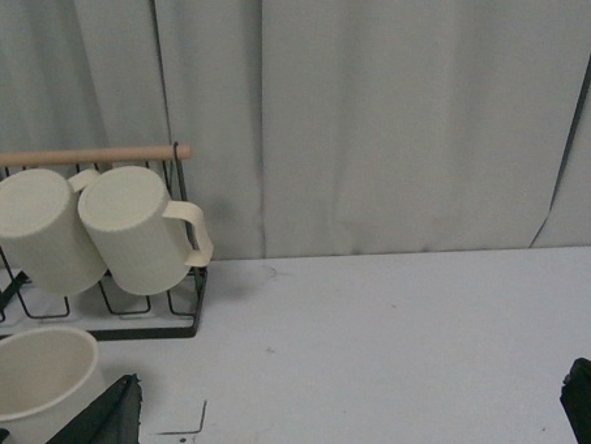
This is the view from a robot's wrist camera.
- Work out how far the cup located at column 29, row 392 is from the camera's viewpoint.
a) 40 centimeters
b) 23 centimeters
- a)
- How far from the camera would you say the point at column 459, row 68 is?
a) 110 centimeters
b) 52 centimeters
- b)
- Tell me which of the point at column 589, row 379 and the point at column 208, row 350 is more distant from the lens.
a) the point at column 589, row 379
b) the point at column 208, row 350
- b)
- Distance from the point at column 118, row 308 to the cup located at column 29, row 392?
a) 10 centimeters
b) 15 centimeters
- b)
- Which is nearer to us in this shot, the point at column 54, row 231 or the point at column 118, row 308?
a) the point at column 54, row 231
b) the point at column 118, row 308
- a)
